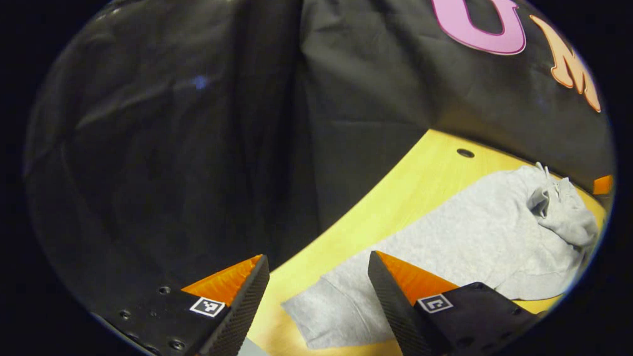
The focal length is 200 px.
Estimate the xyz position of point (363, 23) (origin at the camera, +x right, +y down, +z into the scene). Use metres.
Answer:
(0.136, -0.507, 0.401)

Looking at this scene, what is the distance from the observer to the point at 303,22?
427mm

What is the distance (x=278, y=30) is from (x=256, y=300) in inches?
22.31

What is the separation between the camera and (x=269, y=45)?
366 mm

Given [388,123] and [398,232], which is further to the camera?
[388,123]

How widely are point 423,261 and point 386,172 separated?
0.52 meters

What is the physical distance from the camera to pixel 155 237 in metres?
0.30

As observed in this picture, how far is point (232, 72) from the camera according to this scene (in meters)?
0.32

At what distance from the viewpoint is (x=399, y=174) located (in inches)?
14.49

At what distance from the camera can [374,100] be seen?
1.823 feet

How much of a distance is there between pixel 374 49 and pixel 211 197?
0.62 meters

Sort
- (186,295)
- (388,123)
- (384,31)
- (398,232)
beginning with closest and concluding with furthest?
(186,295)
(398,232)
(384,31)
(388,123)

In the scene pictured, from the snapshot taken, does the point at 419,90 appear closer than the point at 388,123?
Yes

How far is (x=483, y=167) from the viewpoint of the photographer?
1.188 feet

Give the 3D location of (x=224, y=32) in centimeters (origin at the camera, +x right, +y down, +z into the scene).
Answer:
(-17.4, -30.8, 24.9)

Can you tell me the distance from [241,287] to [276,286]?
0.11m

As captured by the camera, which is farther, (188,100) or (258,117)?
(258,117)

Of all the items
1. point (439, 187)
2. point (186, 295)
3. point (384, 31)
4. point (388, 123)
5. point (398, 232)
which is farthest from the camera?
point (388, 123)

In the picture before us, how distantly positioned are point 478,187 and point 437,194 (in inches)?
4.33

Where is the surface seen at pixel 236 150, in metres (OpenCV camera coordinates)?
(-0.179, -0.068, 0.416)

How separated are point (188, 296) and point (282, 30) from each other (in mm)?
578

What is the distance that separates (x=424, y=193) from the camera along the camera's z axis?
12.30 inches

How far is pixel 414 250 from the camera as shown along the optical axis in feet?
0.70
